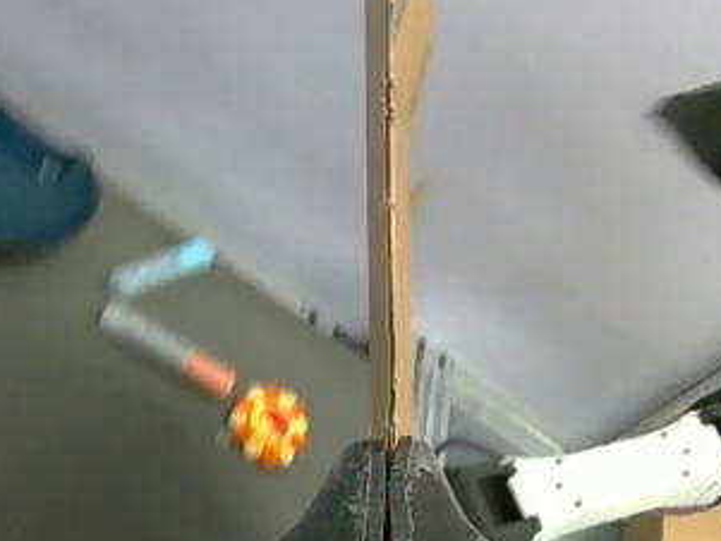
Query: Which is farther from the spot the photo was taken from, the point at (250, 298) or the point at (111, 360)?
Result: That's the point at (250, 298).
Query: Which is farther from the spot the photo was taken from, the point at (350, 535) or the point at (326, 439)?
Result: That's the point at (326, 439).
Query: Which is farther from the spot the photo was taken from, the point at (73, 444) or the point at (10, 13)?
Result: That's the point at (10, 13).
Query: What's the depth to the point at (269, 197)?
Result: 91 centimetres.
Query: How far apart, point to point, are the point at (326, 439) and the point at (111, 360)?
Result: Roughly 19 centimetres in a straight line.
